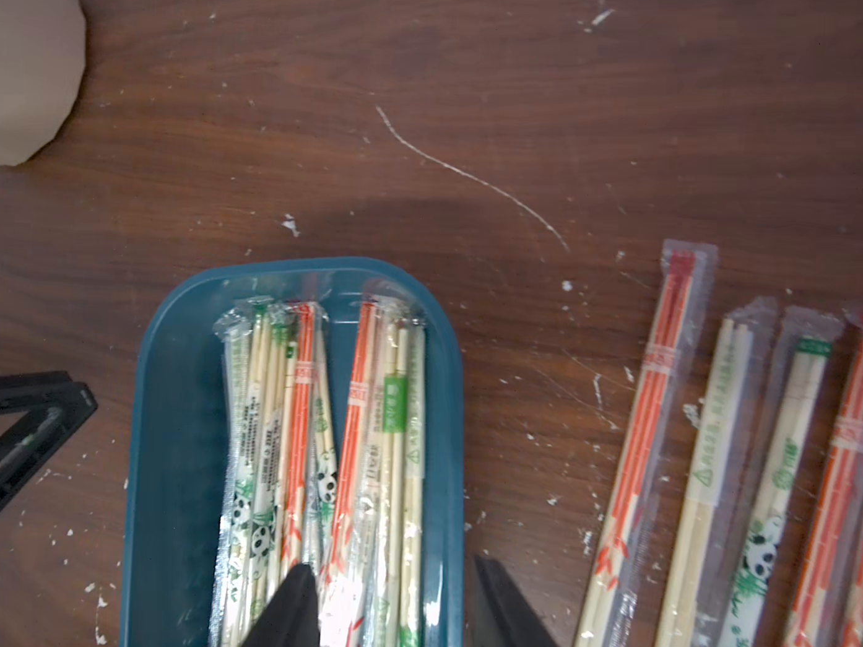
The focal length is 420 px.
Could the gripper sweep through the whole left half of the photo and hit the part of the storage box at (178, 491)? Yes.
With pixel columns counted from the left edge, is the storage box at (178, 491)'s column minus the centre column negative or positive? Negative.
